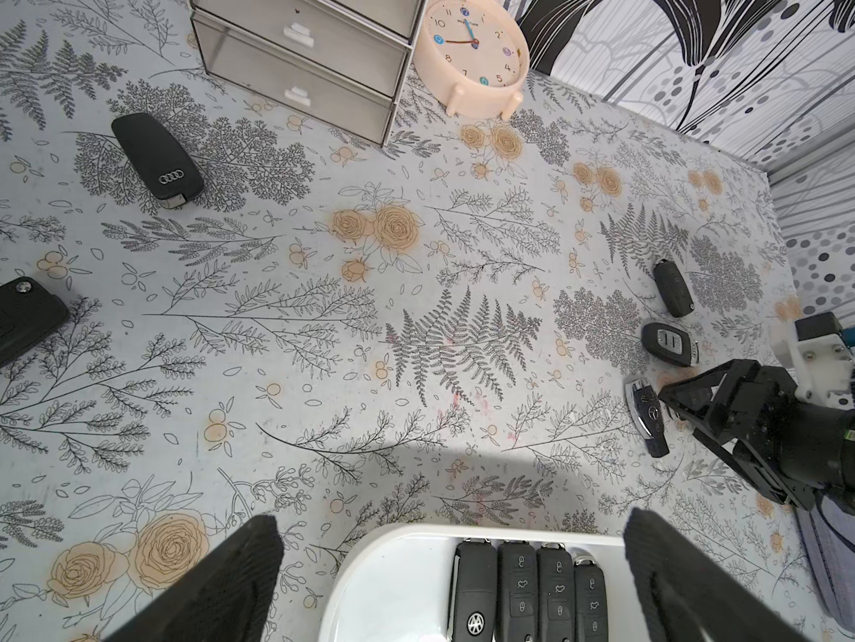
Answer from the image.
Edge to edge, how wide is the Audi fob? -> 3.4 centimeters
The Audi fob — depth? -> 24.9 centimeters
